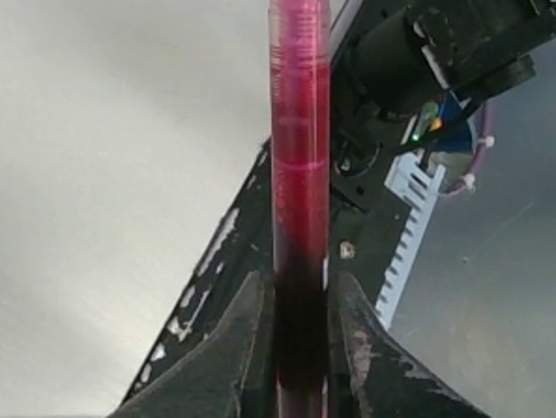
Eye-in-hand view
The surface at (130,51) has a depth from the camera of 41.7 centimetres.
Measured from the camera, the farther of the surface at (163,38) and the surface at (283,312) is the surface at (163,38).
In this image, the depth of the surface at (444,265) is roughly 50.7 centimetres.
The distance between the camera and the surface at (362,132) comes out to 48.1 centimetres.
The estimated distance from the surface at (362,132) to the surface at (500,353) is 18.8 centimetres.
